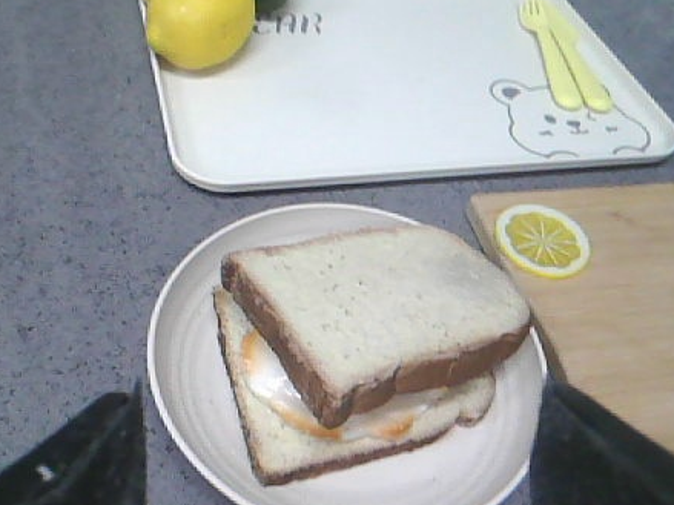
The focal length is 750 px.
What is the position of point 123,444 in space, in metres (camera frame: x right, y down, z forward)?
(-0.027, 0.024, 0.096)

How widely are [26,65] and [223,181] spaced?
0.593 feet

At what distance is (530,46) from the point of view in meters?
0.655

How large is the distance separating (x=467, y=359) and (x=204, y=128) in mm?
255

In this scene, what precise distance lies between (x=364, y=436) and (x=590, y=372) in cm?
13.5

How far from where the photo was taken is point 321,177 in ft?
1.576

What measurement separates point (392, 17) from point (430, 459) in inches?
16.64

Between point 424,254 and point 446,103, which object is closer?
point 424,254

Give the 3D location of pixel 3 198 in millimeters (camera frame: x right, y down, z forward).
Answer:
(-192, -31, 438)

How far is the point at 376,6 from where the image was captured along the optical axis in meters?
0.665

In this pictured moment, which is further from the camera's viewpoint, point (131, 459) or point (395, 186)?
point (395, 186)

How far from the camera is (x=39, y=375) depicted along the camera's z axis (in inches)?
14.29

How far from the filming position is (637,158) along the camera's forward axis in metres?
0.558

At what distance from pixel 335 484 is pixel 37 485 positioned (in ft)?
0.921

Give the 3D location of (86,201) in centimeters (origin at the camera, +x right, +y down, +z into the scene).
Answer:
(-14.8, -3.0, 44.6)

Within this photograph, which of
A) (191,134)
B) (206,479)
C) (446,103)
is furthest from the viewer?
(446,103)

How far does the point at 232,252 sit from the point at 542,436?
11.12 inches

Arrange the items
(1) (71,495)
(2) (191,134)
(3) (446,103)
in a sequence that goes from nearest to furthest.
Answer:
1. (1) (71,495)
2. (2) (191,134)
3. (3) (446,103)

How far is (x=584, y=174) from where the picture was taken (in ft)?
1.795

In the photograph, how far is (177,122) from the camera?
1.663ft

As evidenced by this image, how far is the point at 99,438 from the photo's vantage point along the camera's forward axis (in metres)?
0.090

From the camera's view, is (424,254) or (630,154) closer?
(424,254)

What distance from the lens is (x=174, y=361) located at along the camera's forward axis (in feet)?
1.208
